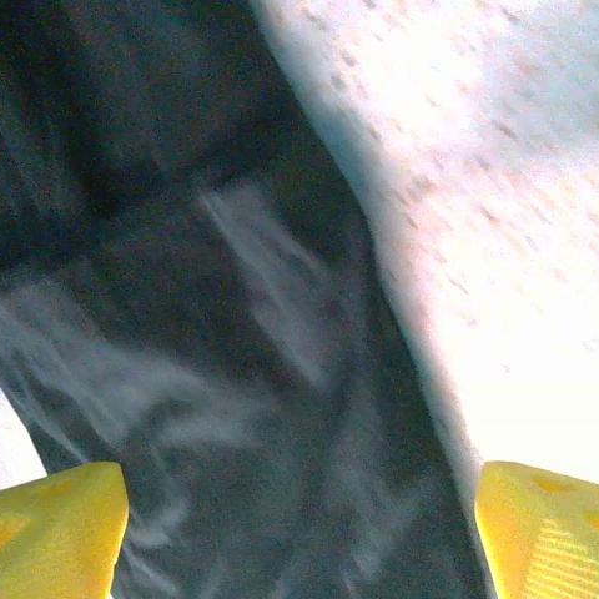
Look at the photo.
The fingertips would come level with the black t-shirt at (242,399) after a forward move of 7.2 cm.
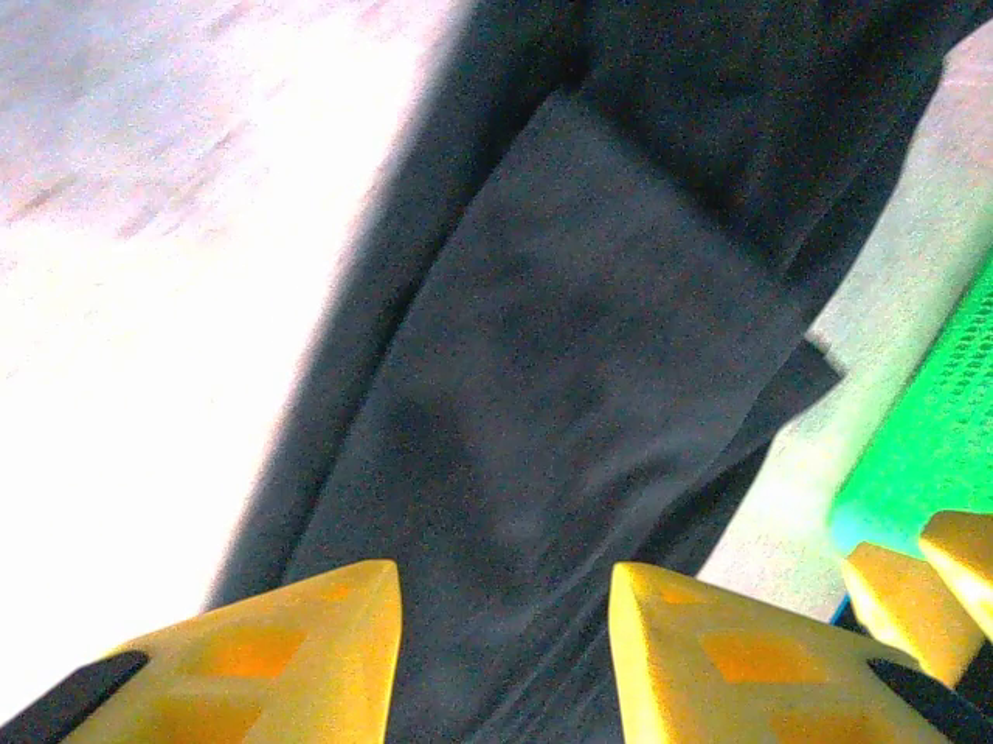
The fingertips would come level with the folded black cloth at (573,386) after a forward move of 8.2 cm.
